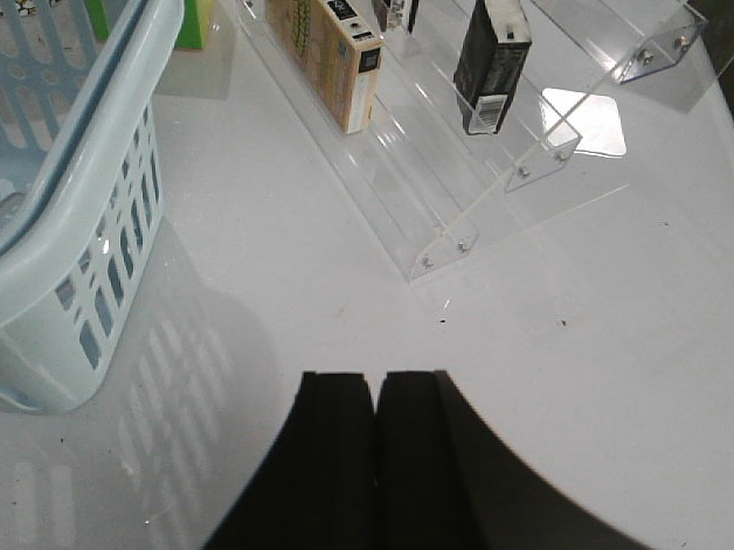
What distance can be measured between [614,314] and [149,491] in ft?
1.077

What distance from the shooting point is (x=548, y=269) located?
0.435 m

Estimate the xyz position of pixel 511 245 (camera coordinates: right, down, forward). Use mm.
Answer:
(111, -22, 442)

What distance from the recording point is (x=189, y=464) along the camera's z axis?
1.090ft

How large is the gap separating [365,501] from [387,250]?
13.74 inches

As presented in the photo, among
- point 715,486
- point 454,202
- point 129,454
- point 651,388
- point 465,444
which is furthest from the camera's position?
point 454,202

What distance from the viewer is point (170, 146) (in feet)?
1.458

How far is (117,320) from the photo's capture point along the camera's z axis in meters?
0.338

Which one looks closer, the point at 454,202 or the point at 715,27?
the point at 715,27

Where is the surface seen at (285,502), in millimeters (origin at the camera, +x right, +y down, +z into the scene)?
(-11, 30, 77)

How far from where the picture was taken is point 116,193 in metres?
0.290

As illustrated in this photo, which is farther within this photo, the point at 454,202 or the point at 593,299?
the point at 454,202

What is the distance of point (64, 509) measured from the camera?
312mm

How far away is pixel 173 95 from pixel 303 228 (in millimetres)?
166

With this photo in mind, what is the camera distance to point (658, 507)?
0.356 meters

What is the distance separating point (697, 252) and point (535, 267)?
0.140 metres

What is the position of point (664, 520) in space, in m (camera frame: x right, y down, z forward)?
(0.178, 0.147, 0.352)

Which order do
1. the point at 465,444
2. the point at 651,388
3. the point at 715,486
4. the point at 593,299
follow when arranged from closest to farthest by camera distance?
1. the point at 465,444
2. the point at 715,486
3. the point at 651,388
4. the point at 593,299

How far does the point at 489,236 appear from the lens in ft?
1.455

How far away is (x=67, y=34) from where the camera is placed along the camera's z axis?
320 mm

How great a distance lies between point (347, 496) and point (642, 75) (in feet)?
1.086

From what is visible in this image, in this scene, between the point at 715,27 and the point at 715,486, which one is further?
the point at 715,486

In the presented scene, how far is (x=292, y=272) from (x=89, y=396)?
14.7 centimetres
